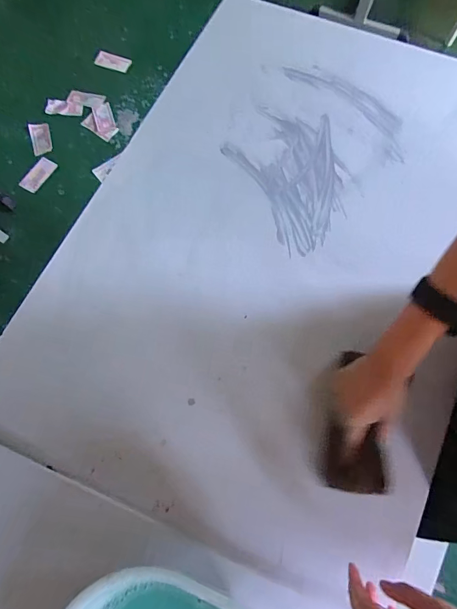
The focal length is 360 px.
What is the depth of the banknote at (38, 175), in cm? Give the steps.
Opposite edges: (50, 160), (25, 190)
Real size ~ 14.9 cm
Apparent size = sqrt((50 - 25)**2 + (190 - 160)**2) = 39 px
Distance = focal length * real size / apparent size = 360 * 14.9 / 39 = 137.5 cm
